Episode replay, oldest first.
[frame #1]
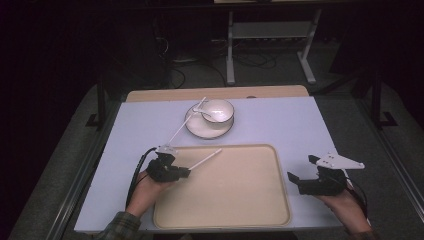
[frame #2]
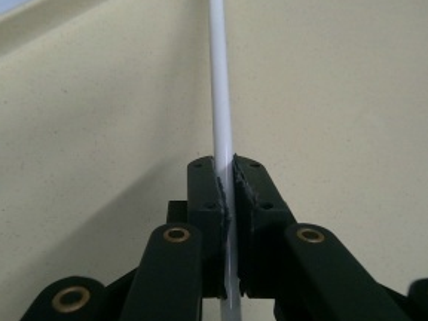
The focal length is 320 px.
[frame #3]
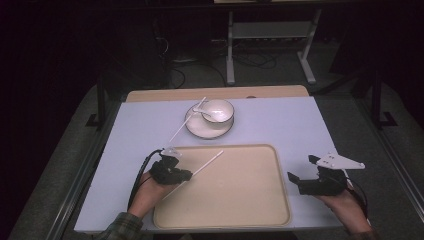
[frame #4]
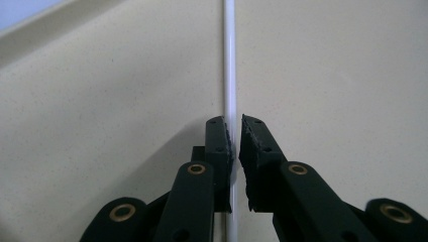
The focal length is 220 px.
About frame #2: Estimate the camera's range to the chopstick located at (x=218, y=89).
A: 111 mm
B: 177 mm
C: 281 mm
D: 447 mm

A

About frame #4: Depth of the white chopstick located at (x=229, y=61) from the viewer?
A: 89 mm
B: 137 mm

B

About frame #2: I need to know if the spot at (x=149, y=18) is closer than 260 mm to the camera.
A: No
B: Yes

B

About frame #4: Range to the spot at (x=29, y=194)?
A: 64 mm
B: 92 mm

B

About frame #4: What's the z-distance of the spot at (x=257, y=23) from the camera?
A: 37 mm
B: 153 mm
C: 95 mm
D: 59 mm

B

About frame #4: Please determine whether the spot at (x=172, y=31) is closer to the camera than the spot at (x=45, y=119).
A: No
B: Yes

A

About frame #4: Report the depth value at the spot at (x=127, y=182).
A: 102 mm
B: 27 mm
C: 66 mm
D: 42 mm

A

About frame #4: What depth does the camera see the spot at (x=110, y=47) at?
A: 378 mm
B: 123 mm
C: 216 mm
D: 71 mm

B

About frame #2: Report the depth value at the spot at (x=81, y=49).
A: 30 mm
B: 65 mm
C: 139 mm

C

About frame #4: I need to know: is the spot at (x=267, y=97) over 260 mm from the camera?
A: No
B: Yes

A

